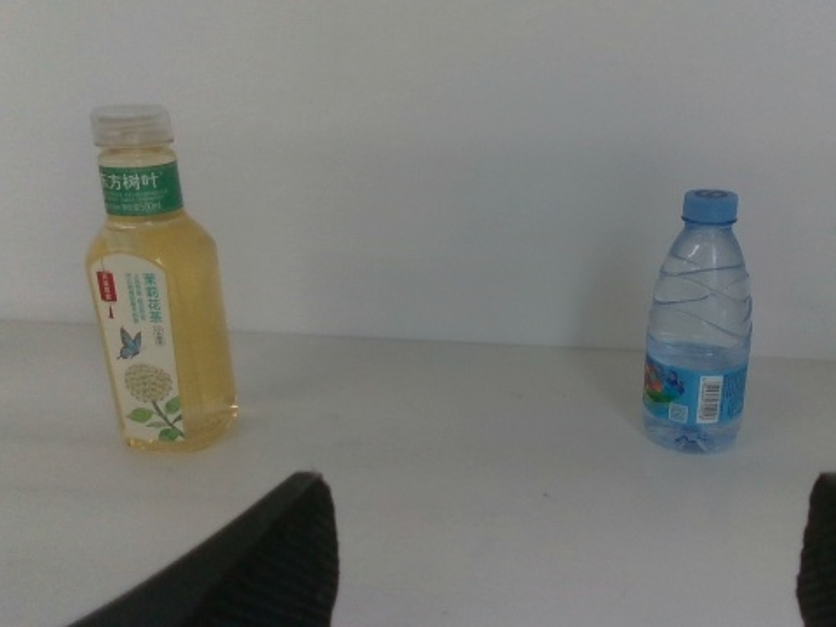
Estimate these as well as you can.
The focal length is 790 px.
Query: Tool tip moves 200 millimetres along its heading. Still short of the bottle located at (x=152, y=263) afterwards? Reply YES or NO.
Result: YES
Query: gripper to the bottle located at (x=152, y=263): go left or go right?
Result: left
